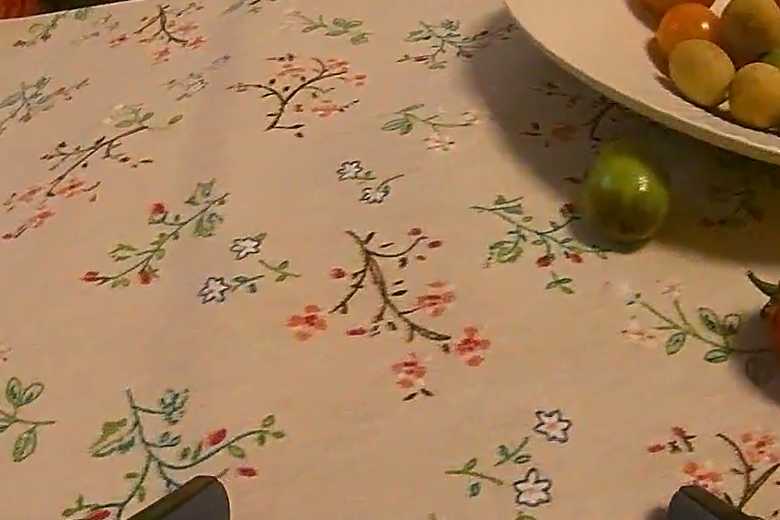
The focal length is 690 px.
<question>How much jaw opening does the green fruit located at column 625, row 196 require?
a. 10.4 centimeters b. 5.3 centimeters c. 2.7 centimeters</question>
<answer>c. 2.7 centimeters</answer>
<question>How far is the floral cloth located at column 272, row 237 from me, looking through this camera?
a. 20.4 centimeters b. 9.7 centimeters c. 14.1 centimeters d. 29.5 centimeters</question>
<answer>a. 20.4 centimeters</answer>
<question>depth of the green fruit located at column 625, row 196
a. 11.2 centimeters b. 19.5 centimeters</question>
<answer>b. 19.5 centimeters</answer>
